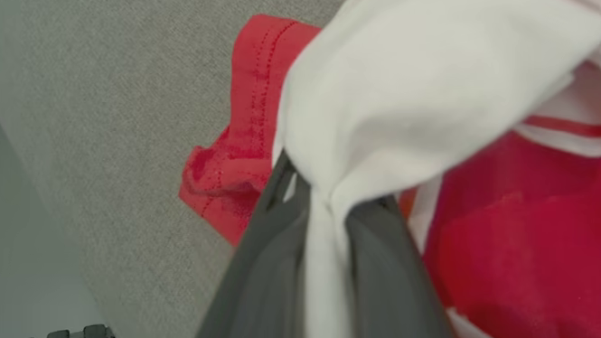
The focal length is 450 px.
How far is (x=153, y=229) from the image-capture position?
222 mm

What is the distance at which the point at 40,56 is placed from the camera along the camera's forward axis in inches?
12.02

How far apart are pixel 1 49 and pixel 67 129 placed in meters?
0.13

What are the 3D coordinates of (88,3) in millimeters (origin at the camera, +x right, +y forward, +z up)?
(-143, 290, 112)

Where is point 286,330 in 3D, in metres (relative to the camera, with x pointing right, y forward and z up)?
(-0.002, 0.064, -0.022)

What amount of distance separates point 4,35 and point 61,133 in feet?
0.44

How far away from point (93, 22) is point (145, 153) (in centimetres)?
11.4

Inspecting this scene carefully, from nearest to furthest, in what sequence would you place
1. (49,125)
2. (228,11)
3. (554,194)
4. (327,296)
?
1. (327,296)
2. (554,194)
3. (228,11)
4. (49,125)

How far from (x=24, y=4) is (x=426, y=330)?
0.39m

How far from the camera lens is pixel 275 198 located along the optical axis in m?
0.08

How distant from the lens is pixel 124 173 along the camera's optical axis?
0.787ft

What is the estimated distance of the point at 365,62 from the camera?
0.249 ft

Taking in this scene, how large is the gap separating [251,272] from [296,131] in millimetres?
26

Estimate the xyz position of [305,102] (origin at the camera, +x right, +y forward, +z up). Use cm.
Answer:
(0.1, 8.1, 1.2)

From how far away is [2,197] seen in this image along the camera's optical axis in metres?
0.78

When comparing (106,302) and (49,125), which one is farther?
(49,125)

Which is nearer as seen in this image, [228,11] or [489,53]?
[489,53]

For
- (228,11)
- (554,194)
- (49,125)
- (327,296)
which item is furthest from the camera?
(49,125)

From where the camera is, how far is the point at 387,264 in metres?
0.07

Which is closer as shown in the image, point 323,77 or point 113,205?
point 323,77

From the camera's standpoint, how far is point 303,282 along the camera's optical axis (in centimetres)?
7.1

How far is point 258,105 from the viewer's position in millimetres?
186

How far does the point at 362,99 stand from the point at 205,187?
130 mm
